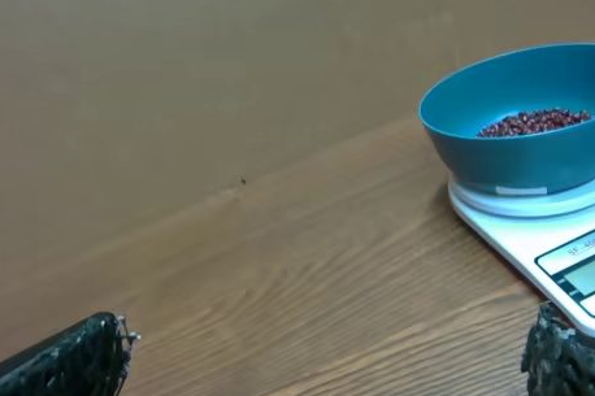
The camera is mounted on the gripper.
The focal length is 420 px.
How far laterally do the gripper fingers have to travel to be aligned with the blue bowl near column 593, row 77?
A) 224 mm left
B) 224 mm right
B) 224 mm right
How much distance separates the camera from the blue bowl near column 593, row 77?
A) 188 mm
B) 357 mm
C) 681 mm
B) 357 mm
